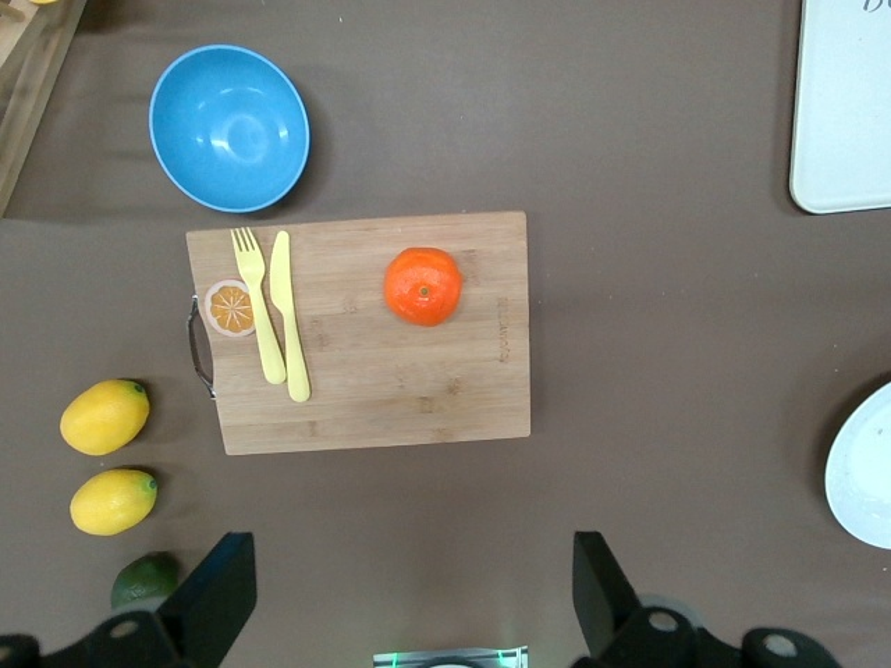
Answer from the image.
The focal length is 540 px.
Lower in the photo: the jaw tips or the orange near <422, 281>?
the jaw tips
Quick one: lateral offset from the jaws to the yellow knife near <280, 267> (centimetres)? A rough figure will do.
16 to the left
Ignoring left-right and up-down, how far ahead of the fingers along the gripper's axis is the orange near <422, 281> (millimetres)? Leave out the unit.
320
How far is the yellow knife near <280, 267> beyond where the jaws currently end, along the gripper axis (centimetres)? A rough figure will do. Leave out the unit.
37
